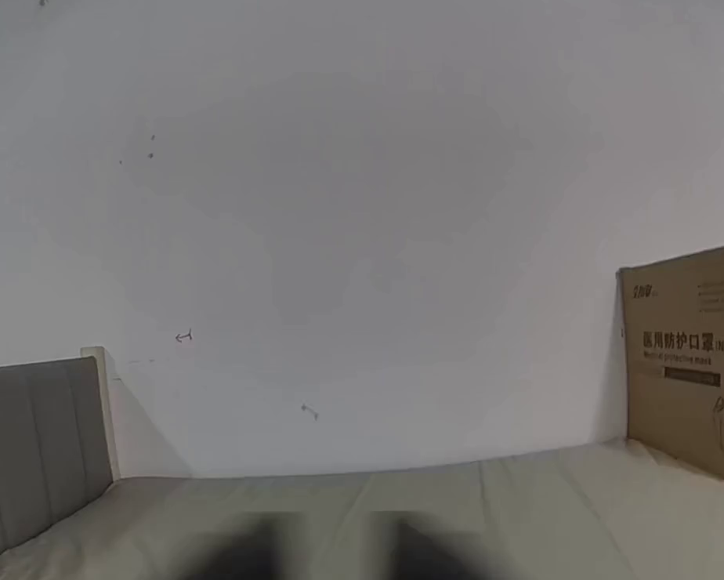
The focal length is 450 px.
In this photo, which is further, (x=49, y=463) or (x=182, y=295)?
(x=182, y=295)

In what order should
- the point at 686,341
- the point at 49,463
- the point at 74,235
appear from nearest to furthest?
the point at 49,463 < the point at 686,341 < the point at 74,235

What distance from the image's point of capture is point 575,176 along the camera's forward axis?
1.213 metres

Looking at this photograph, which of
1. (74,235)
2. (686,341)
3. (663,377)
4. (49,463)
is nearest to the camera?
(49,463)

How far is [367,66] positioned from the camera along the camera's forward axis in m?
1.230

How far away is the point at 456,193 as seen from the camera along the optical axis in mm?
1200

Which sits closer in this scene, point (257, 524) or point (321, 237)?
point (257, 524)

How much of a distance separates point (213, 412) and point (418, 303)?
2.064 feet

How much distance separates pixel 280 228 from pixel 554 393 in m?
0.887

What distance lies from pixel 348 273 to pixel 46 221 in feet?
3.197

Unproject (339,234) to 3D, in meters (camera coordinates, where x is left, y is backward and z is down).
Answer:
(0.059, -1.182, -0.148)

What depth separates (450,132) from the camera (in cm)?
121.6

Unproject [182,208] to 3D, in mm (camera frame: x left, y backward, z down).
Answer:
(504, -1179, -239)

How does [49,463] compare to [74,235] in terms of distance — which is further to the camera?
[74,235]

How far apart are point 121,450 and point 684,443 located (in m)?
1.523

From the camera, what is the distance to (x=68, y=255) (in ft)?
3.802

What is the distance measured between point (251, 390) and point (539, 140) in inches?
43.01

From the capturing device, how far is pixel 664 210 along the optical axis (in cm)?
121.2

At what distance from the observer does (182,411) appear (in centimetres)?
112.8

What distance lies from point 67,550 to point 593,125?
1.732 meters

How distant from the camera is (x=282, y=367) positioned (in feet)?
3.764

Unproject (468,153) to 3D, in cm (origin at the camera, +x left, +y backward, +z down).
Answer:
(-30.3, -121.1, -39.0)

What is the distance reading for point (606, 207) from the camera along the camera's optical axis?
1207 mm
